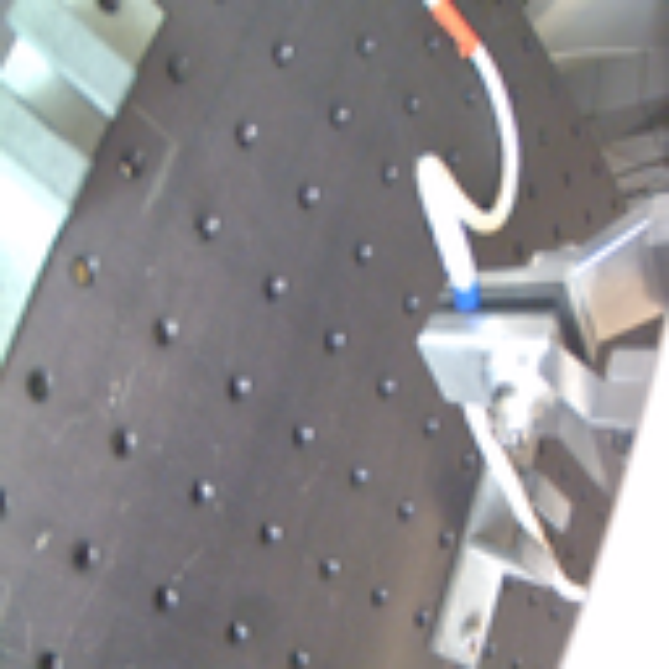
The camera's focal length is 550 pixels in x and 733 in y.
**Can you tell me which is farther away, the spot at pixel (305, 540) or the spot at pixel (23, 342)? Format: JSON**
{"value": "spot at pixel (305, 540)"}

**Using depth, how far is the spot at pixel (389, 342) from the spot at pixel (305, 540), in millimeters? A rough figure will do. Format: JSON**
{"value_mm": 57}

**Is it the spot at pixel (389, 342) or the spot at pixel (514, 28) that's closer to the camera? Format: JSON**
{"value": "spot at pixel (389, 342)"}

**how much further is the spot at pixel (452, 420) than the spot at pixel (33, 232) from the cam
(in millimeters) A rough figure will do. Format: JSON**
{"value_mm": 93}

